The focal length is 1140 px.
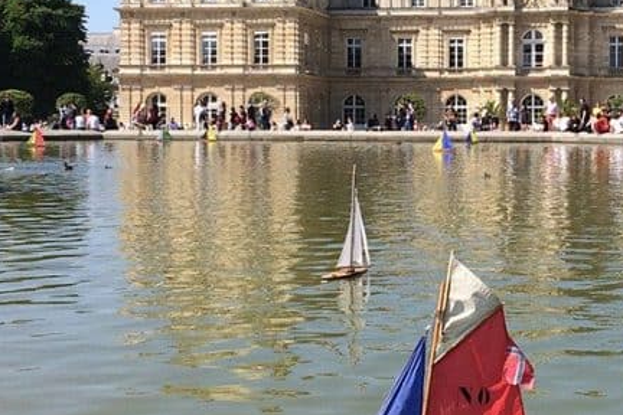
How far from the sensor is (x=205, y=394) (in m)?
7.86

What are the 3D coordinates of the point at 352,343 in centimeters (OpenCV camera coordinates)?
(33, 108, 920)

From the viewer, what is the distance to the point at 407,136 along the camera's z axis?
171ft

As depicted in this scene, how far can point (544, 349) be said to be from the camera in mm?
8783

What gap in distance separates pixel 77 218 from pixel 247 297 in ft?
26.6

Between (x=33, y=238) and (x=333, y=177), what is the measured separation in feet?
38.4

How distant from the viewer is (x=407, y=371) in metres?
5.53

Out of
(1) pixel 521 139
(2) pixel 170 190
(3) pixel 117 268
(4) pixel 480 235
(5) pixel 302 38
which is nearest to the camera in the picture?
(3) pixel 117 268

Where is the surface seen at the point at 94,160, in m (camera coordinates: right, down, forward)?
(-6.47, -1.44, 35.88)

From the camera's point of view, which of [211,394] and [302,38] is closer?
[211,394]

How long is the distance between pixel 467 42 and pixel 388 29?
5554mm

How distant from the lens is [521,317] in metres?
10.0

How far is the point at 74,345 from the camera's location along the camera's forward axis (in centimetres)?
943

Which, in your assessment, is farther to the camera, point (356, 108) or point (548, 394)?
point (356, 108)

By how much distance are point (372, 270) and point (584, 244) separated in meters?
3.43

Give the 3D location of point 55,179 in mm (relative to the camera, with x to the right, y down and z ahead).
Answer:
(-5843, -676, 27634)

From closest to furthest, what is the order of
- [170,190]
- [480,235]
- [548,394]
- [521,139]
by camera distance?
1. [548,394]
2. [480,235]
3. [170,190]
4. [521,139]

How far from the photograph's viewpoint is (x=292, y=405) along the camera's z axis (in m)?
7.49

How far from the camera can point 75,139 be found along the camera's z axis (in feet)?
179

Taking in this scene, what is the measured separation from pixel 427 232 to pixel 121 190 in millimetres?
9356

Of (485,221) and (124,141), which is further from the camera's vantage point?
(124,141)

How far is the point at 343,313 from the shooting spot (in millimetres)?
10392

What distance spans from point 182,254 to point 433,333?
29.5ft
